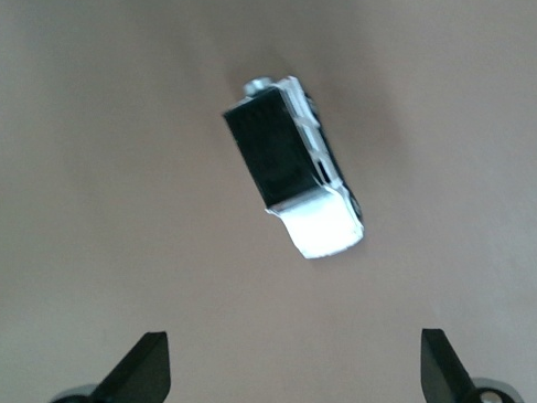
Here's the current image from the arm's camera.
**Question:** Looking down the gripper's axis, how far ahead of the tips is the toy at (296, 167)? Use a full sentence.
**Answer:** Along where the gripper points, the separation between its tips and the toy at (296, 167) is 116 mm.

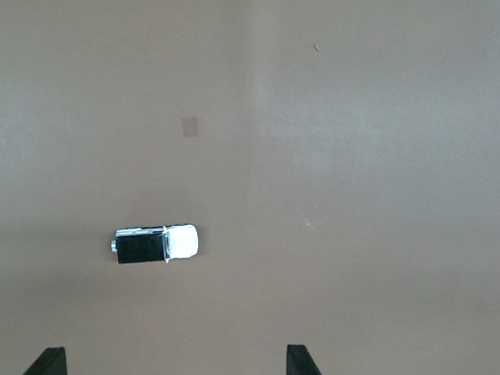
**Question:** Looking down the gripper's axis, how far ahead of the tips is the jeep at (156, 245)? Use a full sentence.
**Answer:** Along where the gripper points, the separation between its tips and the jeep at (156, 245) is 393 mm.

